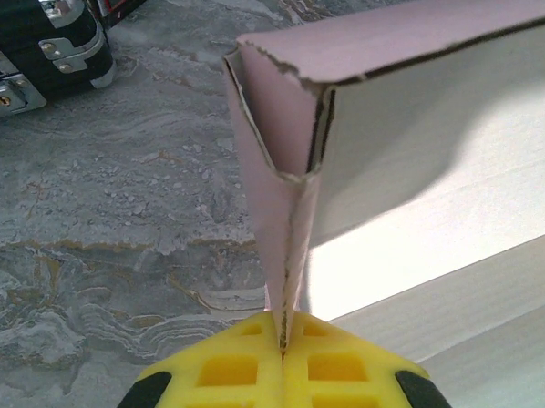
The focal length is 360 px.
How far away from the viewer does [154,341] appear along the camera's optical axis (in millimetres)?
163

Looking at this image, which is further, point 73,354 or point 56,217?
point 56,217

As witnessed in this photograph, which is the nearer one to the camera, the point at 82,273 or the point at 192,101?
the point at 82,273

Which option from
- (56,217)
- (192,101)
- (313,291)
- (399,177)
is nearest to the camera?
(399,177)

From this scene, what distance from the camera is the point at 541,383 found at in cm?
15.7

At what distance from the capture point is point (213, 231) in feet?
0.596

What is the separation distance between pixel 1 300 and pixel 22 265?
1.8 centimetres

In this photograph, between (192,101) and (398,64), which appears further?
(192,101)

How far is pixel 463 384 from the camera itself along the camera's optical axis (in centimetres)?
15.6

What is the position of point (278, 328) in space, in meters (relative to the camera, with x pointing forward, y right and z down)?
(0.081, 0.001, 0.028)

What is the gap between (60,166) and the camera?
0.628 feet

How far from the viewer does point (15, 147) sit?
0.638ft

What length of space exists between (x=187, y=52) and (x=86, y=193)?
0.104 metres

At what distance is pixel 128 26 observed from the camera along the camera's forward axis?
0.739 ft

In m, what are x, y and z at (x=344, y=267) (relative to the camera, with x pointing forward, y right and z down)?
(0.126, 0.026, 0.022)

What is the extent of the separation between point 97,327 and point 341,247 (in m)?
0.122

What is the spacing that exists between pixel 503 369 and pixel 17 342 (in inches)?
8.61

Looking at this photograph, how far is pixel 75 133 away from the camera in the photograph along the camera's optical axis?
0.651 ft

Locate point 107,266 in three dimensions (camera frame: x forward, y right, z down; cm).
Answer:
(17.4, -8.1, 3.0)

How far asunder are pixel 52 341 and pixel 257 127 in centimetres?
15.5

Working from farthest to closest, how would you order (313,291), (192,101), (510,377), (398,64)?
1. (192,101)
2. (510,377)
3. (313,291)
4. (398,64)

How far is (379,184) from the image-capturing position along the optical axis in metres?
0.093

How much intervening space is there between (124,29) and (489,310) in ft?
0.851
